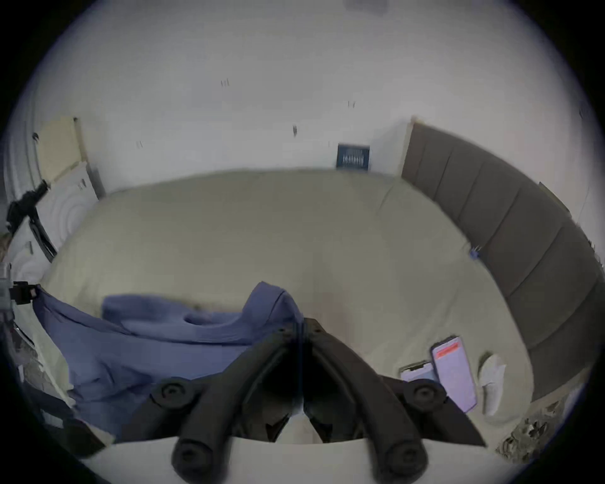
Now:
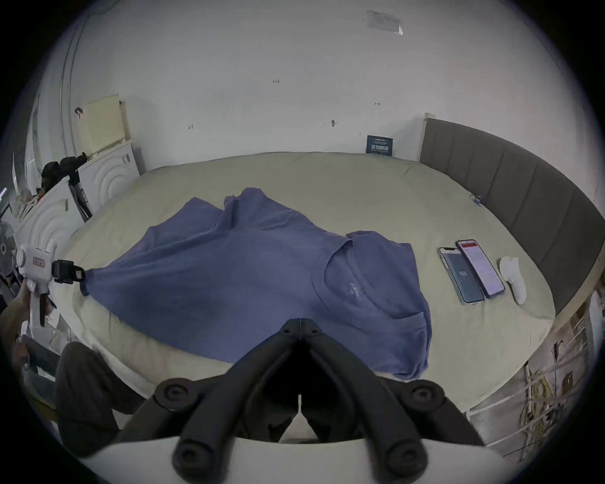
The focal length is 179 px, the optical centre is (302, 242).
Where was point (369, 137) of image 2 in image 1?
[340, 147]
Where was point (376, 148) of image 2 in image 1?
[349, 161]
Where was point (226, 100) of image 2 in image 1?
[172, 114]
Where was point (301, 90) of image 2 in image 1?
[255, 94]
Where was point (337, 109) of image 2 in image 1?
[300, 114]
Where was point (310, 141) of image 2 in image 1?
[268, 155]
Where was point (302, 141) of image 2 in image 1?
[260, 156]
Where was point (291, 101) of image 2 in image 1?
[244, 108]
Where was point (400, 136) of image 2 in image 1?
[379, 144]
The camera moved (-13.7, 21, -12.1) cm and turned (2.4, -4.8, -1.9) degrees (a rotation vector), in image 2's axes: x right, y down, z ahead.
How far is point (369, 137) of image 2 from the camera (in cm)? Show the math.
Match in image 1: (340, 147)
Lens distortion: too large to triangulate
Estimated depth ≈ 95.8 cm
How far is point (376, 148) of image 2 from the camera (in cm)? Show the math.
Match in image 1: (349, 161)
Lens distortion: too large to triangulate
Estimated depth ≈ 99.7 cm
